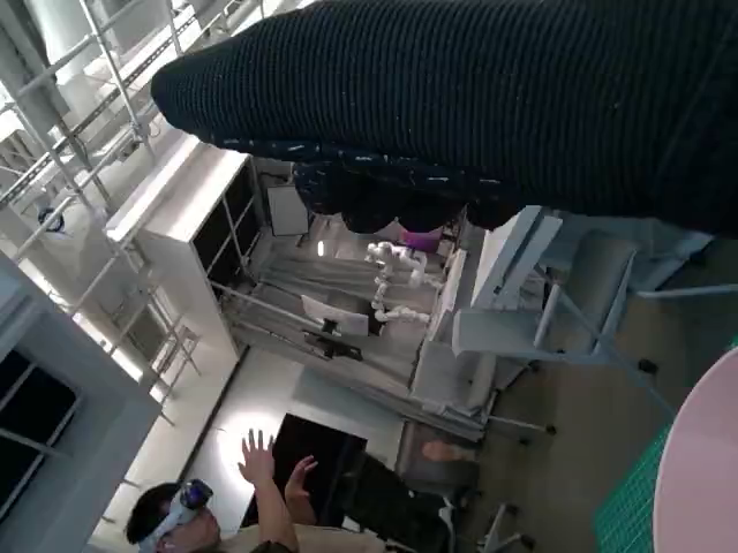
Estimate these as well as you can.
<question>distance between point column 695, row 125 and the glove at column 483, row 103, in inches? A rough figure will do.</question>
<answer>1</answer>
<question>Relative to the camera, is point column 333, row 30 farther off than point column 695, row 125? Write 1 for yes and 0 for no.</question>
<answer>1</answer>
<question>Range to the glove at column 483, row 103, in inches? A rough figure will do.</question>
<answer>3</answer>
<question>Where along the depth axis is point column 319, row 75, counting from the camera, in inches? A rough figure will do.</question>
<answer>3</answer>
